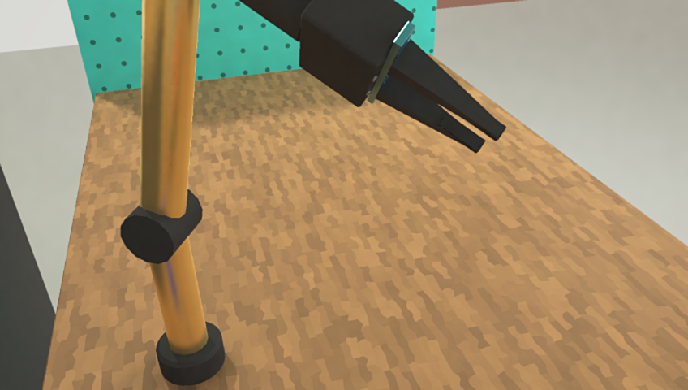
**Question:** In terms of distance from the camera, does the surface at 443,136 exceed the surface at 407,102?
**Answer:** Yes

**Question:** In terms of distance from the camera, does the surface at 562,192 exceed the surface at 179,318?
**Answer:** Yes

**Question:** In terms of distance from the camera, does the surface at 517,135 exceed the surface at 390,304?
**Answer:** Yes

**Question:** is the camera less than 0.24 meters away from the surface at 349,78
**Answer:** No

